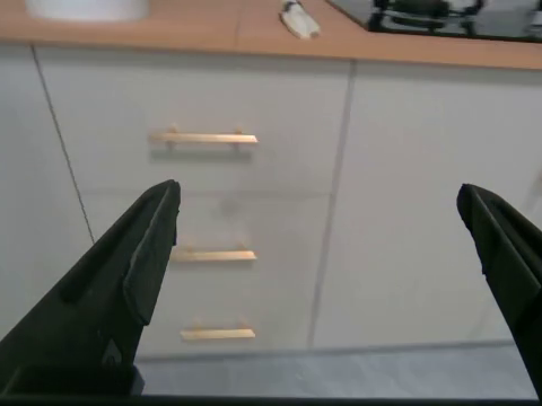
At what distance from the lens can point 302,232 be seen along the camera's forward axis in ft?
2.16

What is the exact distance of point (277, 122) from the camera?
0.53 m

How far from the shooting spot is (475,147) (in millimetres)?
566

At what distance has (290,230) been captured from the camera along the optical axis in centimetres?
65.3

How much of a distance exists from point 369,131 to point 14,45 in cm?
46.7

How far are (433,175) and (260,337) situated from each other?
1.681ft

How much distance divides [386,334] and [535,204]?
1.433ft

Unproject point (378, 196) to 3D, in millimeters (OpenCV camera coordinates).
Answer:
(185, -10, 621)

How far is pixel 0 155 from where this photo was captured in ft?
1.77

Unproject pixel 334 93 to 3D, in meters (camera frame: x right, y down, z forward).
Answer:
(0.089, -0.153, 0.508)

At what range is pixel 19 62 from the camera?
0.46 m

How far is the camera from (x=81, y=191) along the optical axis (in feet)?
1.90

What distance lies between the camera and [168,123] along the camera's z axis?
0.52 m

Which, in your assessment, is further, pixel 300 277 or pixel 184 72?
pixel 300 277

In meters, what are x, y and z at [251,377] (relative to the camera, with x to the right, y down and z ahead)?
(-0.048, 0.440, 0.929)

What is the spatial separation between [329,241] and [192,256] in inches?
9.77

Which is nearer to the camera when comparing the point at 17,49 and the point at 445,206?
the point at 17,49

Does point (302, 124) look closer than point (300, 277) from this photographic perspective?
Yes

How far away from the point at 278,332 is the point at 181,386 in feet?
0.98

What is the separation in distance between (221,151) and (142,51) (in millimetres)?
168

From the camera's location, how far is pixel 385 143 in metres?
0.56
